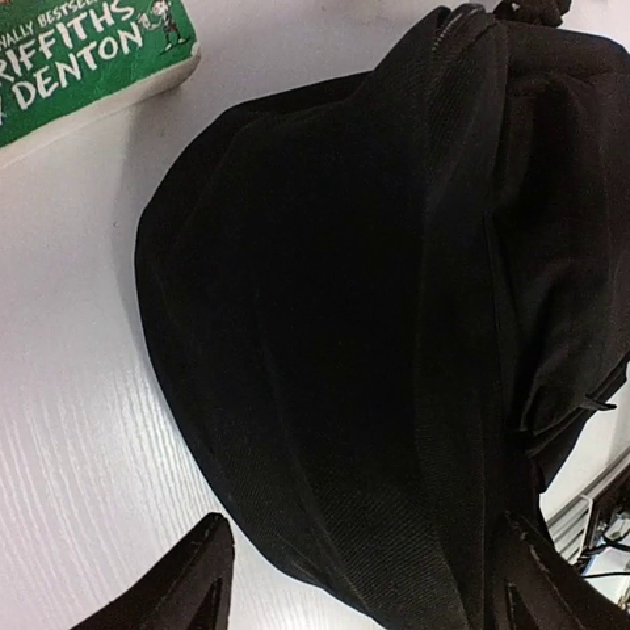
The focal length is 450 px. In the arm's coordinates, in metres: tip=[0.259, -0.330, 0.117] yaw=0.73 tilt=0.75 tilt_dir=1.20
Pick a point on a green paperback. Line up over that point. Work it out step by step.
Green paperback: at (64, 53)
Where the gripper would land: (201, 401)
Gap right in the image ≈ -0.057 m
Gap up in the image ≈ 0.133 m
Image right, in the arm's axes = (cos(yaw), sin(yaw)) = (cos(0.73), sin(0.73)) = (0.745, 0.667)
Image up, in the arm's axes = (-sin(yaw), cos(yaw)) = (-0.667, 0.745)
Move = gap right · image right + gap up · image up = -0.057 · (0.745, 0.667) + 0.133 · (-0.667, 0.745) = (-0.131, 0.061) m
New position = tip + move = (0.259, -0.330) + (-0.131, 0.061) = (0.128, -0.269) m
Distance to move = √((-0.131)² + 0.061²) = 0.145 m
Lined up already (within 0.02 m)? 0.145 ≥ 0.02, so no
